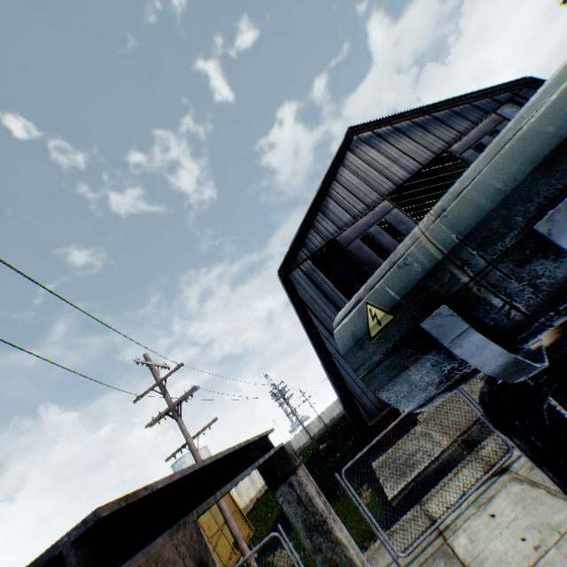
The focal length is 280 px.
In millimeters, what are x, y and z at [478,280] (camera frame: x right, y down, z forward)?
(851, -14, 1234)

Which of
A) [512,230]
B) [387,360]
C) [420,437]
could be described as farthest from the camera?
[420,437]

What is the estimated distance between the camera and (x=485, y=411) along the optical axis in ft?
8.30

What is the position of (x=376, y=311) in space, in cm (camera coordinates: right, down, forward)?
(52, 16, 158)

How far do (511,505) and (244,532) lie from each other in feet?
53.4

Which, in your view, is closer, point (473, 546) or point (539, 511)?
point (539, 511)

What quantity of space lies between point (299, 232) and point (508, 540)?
658 inches

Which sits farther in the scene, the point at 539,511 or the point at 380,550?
the point at 380,550

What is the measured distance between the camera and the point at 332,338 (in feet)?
54.2

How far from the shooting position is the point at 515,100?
2016 centimetres

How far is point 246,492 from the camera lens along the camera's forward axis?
43500mm

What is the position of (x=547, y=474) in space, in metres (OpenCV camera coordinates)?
(2.13, 1.54, 2.29)

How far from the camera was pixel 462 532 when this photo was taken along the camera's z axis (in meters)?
5.83

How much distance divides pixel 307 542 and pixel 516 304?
2.58 metres

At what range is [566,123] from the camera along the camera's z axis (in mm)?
1041

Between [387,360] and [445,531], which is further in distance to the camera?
[445,531]

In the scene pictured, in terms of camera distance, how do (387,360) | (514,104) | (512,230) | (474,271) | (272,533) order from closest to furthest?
(512,230)
(474,271)
(387,360)
(272,533)
(514,104)

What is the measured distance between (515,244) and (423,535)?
26.5ft

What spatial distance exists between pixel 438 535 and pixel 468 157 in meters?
21.1

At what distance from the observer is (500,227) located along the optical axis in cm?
117

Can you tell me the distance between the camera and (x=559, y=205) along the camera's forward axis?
3.17 ft

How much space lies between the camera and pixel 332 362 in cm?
1605

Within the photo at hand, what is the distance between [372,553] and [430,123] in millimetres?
24810
